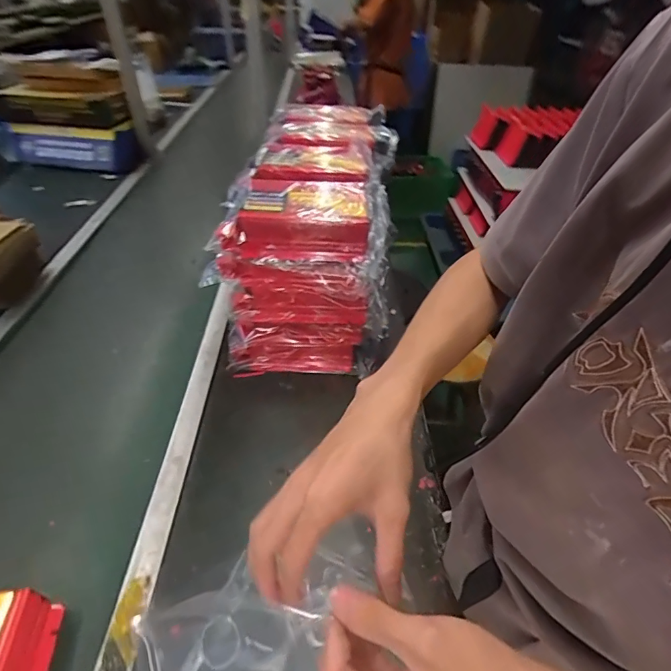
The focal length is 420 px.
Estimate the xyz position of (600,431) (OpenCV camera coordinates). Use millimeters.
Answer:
(168, 61, 270)

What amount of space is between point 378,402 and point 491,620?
27.4cm

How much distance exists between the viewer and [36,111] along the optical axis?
138.4 cm

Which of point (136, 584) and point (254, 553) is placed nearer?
point (254, 553)

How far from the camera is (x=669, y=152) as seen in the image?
223mm

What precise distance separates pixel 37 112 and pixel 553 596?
71.18 inches

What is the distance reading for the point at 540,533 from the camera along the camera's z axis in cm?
32.6

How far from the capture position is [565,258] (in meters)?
0.287

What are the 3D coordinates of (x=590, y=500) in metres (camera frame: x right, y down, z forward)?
(0.173, 0.112, 0.289)

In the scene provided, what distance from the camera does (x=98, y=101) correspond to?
1.377 m

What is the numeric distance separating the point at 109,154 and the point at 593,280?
162.4cm

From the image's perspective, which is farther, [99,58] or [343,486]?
[99,58]

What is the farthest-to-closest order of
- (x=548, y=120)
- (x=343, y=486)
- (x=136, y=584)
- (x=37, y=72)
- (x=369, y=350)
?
(x=548, y=120)
(x=37, y=72)
(x=369, y=350)
(x=136, y=584)
(x=343, y=486)

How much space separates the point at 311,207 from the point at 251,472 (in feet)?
1.436

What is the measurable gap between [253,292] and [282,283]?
53 mm

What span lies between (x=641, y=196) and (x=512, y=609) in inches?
14.52

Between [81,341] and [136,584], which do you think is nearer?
[136,584]

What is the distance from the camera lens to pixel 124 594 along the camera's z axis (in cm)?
52.9

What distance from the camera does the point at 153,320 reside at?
1172 mm

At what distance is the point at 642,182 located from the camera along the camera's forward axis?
0.769 feet

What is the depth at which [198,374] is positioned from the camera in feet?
2.723

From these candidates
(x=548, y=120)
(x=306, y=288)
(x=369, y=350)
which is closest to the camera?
(x=306, y=288)

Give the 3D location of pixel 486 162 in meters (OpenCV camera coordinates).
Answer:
(0.739, -0.851, 2.083)
